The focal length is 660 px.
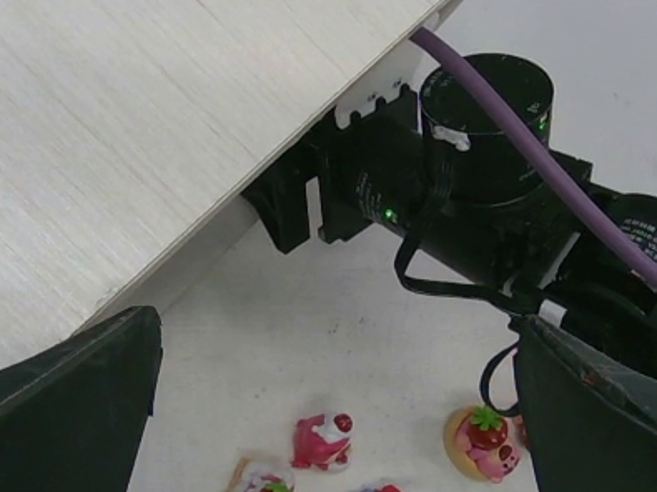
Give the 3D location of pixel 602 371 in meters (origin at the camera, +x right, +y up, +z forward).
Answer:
(0.044, -0.020, 0.102)

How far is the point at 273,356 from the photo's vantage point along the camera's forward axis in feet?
1.67

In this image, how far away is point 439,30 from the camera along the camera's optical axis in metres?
0.66

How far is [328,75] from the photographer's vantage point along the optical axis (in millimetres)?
178

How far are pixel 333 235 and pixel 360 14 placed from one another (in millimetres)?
220

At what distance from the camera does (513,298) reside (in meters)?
0.30

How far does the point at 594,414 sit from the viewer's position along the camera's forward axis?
3.79 inches

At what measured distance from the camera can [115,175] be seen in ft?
0.49

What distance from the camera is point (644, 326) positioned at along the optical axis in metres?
0.27

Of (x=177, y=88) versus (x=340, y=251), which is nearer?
(x=177, y=88)

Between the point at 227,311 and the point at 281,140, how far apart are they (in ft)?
1.16

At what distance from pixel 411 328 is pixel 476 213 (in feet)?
0.89

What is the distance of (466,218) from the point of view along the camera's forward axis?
1.000 feet

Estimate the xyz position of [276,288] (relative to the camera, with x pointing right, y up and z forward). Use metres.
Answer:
(-0.041, -0.034, 0.524)

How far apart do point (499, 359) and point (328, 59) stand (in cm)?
43.2

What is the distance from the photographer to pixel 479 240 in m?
0.31

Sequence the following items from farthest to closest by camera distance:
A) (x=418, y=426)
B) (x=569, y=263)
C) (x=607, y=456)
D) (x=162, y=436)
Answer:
(x=418, y=426) → (x=162, y=436) → (x=569, y=263) → (x=607, y=456)

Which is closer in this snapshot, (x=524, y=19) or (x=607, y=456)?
(x=607, y=456)

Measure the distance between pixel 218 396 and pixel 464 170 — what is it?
28.7 cm

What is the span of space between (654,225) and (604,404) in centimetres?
22.9

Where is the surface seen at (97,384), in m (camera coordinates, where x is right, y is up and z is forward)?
(-0.040, -0.024, 0.116)

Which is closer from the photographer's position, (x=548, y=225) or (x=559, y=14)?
(x=548, y=225)

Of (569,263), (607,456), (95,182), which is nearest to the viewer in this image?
(607,456)
